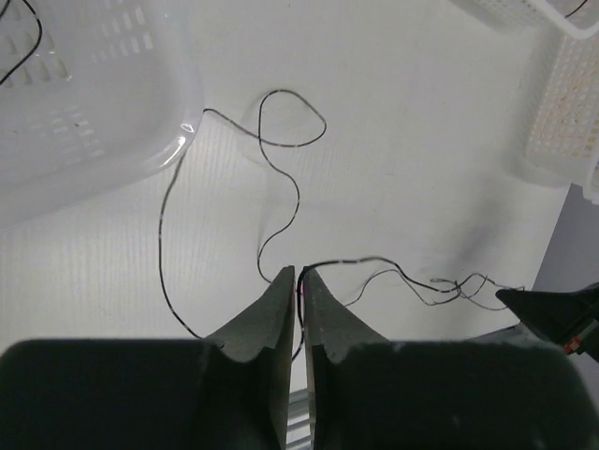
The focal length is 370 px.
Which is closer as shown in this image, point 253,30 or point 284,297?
point 284,297

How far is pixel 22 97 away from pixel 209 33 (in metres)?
0.13

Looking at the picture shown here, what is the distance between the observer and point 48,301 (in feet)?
0.84

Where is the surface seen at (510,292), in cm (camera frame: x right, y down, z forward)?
(26.6, 7.8, 46.4)

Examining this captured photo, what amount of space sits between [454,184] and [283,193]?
25.9cm

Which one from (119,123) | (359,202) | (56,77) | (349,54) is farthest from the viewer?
(359,202)

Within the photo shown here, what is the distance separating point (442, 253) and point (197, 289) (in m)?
0.34

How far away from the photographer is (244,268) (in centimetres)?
33.9

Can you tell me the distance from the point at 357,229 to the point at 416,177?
98 mm

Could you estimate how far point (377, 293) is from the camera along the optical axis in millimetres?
459

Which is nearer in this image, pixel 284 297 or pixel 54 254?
pixel 284 297

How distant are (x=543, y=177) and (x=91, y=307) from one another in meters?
0.67

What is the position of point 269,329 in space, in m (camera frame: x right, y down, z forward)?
(-0.007, 0.022, 0.082)

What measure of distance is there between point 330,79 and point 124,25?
0.17 meters

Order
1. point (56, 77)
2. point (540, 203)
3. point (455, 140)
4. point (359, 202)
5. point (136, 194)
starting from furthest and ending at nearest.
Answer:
point (540, 203)
point (455, 140)
point (359, 202)
point (136, 194)
point (56, 77)

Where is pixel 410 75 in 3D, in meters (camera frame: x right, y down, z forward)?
(0.112, -0.160, 0.378)

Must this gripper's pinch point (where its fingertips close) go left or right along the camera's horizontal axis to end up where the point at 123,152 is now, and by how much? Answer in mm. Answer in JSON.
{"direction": "left", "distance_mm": 79}

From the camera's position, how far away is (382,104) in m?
0.37

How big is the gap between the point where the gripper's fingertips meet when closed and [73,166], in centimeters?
10.7

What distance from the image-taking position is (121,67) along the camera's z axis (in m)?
0.24

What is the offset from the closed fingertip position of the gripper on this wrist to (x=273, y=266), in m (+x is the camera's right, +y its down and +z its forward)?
(-0.025, 0.018, 0.208)

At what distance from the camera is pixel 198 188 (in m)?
0.29

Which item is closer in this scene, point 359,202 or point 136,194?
point 136,194

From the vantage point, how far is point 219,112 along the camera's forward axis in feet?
0.93

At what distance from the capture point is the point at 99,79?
0.766ft

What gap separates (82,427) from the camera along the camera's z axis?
0.03 metres

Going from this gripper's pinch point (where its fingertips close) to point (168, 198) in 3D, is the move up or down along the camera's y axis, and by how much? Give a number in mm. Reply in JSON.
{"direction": "up", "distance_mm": 42}
